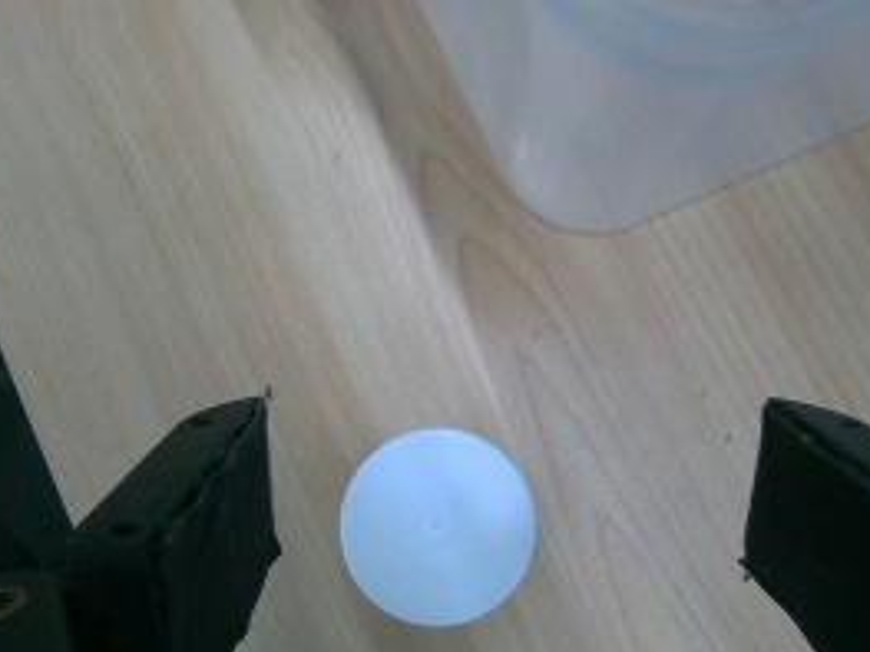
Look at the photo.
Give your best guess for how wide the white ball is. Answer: 3.9 centimeters.
